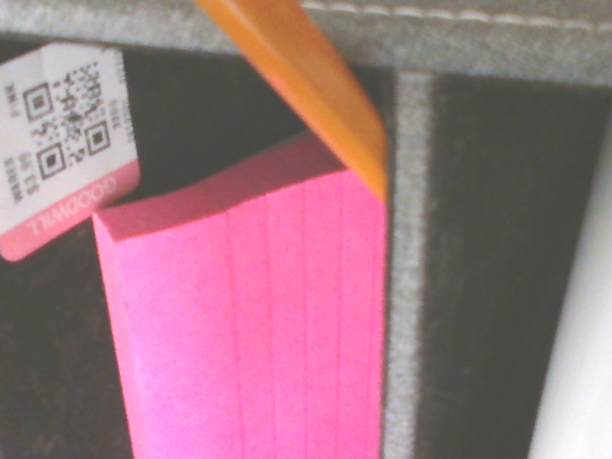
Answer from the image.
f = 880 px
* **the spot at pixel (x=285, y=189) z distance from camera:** 16.7 centimeters.
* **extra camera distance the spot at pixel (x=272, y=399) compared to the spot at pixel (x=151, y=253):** 3.5 centimeters.
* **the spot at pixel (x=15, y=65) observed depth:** 13.7 centimeters.
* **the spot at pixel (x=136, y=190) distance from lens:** 16.7 centimeters.
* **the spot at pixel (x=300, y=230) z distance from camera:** 17.4 centimeters.
